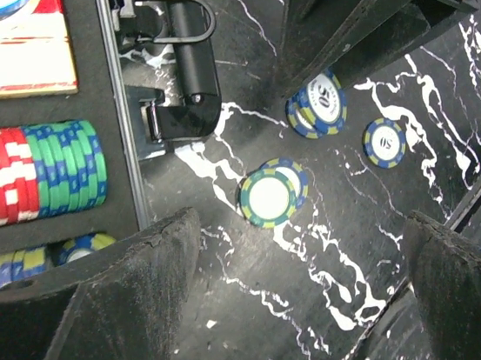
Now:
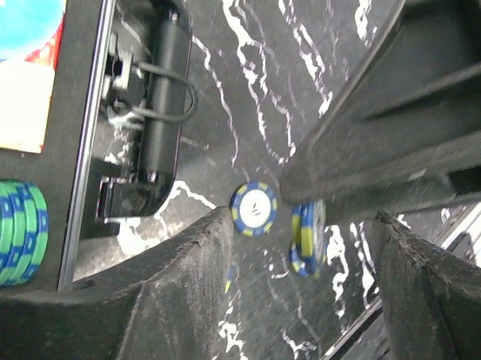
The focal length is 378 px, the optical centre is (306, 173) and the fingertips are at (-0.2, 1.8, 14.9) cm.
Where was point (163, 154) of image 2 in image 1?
[201, 76]
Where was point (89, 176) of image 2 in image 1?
[128, 103]
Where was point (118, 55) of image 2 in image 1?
out of view
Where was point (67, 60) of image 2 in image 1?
[73, 4]
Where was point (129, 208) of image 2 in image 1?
[183, 130]
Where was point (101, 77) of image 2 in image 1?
[107, 12]
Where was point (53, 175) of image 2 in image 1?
[98, 109]
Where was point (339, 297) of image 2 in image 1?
[433, 183]
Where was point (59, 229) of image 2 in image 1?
[118, 153]
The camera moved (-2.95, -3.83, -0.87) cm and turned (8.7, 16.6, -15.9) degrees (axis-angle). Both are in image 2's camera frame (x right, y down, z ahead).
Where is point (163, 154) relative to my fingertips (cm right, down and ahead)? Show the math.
Same point in image 1: (201, 76)
Lens distortion: small
Without the rotation = (201, 76) rotated by (-8.7, -16.6, 15.9) degrees = (104, 84)
Shift in y = 84 - 154 = -70 px
Pixels from centre = 84 - 173 = -89 px
Depth = (focal length * move down - pixels from centre * move ahead) / shift = (378 * (-3.83) - (-89) * (-0.87)) / (-70) = (-1447.74 - 77.43) / (-70) = -1525.17 / (-70) = 21.8 cm
Right of the camera = (x - centre x) * depth / focal length = (163 - 306) * 21.8 / 378 = -8.2 cm
Down from the camera = (y - centre y) * depth / focal length = (154 - 173) * 21.8 / 378 = -1.1 cm
Offset = (right, down, depth) - fingertips = (-8.2, -1.1, 21.8) - (-0.2, 1.8, 14.9) = (-8.0, -2.9, 6.9) cm
Between the fingers? no
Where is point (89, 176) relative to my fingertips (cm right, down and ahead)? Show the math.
Same point in image 1: (128, 103)
Lens distortion: small
Without the rotation = (128, 103) rotated by (-8.7, -16.6, 15.9) degrees = (3, 83)
Shift in y = 83 - 176 = -93 px
Pixels from centre = 83 - 173 = -90 px
Depth = (focal length * move down - pixels from centre * move ahead) / shift = (378 * (-3.83) - (-90) * (-0.87)) / (-93) = (-1447.74 - 78.3) / (-93) = -1526.04 / (-93) = 16.4 cm
Right of the camera = (x - centre x) * depth / focal length = (89 - 306) * 16.4 / 378 = -9.4 cm
Down from the camera = (y - centre y) * depth / focal length = (176 - 173) * 16.4 / 378 = 0.1 cm
Offset = (right, down, depth) - fingertips = (-9.4, 0.1, 16.4) - (-0.2, 1.8, 14.9) = (-9.2, -1.7, 1.5) cm
Between the fingers? no
